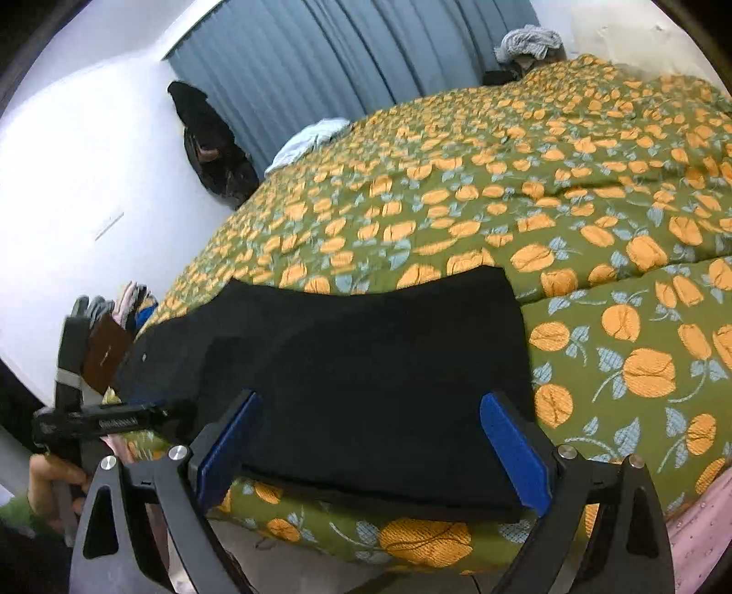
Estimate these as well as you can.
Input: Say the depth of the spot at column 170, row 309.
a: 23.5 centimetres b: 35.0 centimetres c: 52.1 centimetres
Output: c
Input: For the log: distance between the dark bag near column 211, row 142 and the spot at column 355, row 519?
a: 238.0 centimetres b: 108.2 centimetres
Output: a
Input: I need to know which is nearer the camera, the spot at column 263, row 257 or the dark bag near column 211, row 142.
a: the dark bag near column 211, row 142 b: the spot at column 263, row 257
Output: b
